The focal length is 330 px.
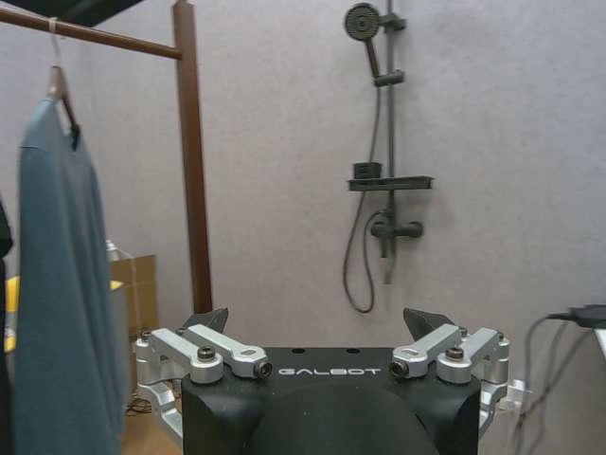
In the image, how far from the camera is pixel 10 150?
5.632 ft

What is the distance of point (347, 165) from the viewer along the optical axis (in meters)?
1.220

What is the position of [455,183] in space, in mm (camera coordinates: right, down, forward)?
(496, -102, 1062)

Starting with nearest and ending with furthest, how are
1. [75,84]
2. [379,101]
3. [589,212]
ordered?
[589,212], [379,101], [75,84]

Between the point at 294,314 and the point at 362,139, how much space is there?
2.498ft

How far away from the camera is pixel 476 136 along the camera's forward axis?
1.025 metres

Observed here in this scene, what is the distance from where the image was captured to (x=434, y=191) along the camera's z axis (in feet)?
3.591

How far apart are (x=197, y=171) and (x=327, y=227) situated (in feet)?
1.912

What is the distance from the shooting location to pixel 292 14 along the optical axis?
1255 mm

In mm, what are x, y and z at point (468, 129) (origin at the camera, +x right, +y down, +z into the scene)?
(523, -271, 1034)

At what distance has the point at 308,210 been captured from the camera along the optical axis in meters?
1.313

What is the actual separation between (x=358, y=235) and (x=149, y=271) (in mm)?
1011

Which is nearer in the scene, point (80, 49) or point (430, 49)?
point (430, 49)

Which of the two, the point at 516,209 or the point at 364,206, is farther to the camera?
the point at 364,206

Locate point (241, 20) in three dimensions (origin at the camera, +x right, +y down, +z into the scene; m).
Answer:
(-0.255, -0.811, 1.355)

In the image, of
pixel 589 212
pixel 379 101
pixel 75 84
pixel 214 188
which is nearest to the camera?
pixel 589 212

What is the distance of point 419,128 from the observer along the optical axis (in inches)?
43.27

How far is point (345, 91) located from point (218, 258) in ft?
3.005

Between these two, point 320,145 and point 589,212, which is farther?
point 320,145

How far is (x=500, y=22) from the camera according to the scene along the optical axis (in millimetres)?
972

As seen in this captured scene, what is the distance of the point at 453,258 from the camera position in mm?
1083

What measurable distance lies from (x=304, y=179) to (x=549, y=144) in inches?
31.47

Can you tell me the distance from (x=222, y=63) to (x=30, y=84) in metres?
1.145
